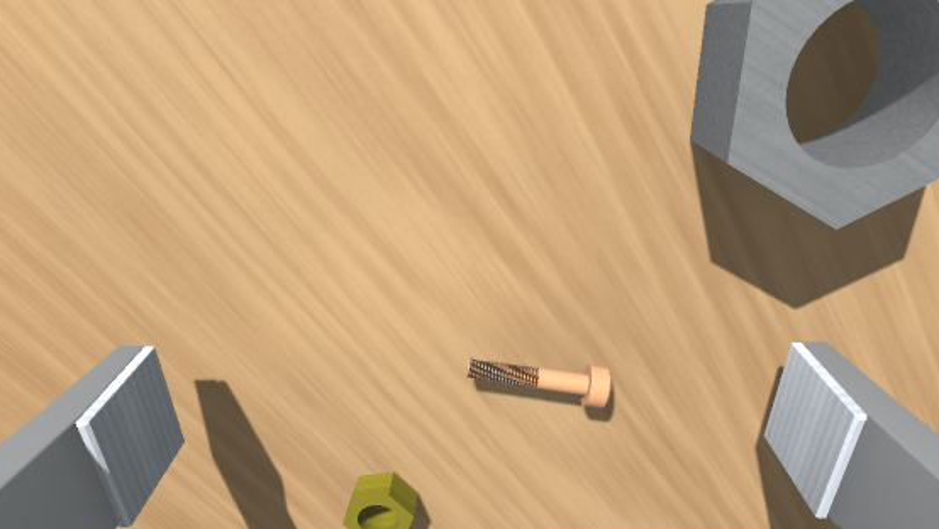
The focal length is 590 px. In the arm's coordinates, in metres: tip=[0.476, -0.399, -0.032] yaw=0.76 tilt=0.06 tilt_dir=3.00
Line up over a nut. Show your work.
Nut: pixel (377, 519)
Going straight down, the gripper lands at: (478, 365)
Gap right in the picture: about -0.022 m
Gap up in the picture: about -0.037 m
Picture right, in the arm's axes = (cos(yaw), sin(yaw)) = (cos(0.76), sin(0.76)) = (0.725, 0.689)
Picture up, in the arm's axes = (-sin(yaw), cos(yaw)) = (-0.689, 0.725)
Move = gap right * picture right + gap up * picture up = -0.022 * (0.725, 0.689) + (-0.037) * (-0.689, 0.725) = (0.010, -0.042) m
Goal = tip + move = (0.476, -0.399) + (0.010, -0.042) = (0.486, -0.441) m
Length of the move = sqrt(0.010^2 + (-0.042)^2) = 0.043 m
Lined up already (within 0.02 m)? 0.043 >= 0.02, so no
